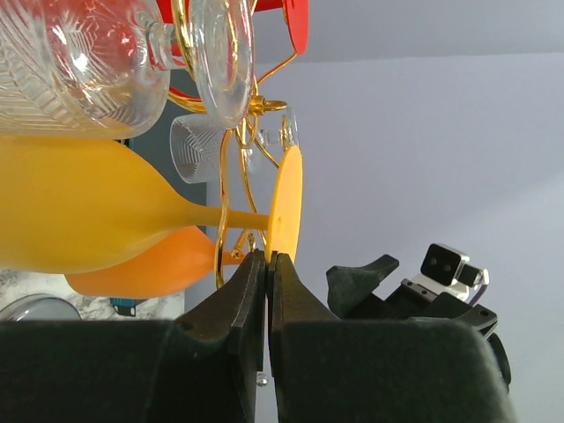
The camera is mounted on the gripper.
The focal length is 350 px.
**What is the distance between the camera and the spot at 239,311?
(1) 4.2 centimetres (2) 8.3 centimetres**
2

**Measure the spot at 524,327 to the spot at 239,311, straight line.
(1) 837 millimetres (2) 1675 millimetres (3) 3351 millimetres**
1

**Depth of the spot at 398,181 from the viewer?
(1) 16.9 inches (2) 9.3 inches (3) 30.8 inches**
3

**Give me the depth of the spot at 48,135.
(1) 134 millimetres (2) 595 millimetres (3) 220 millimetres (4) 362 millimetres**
1

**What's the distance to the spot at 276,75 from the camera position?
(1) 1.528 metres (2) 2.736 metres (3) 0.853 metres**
3

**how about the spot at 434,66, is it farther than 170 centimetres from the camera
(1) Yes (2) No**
2

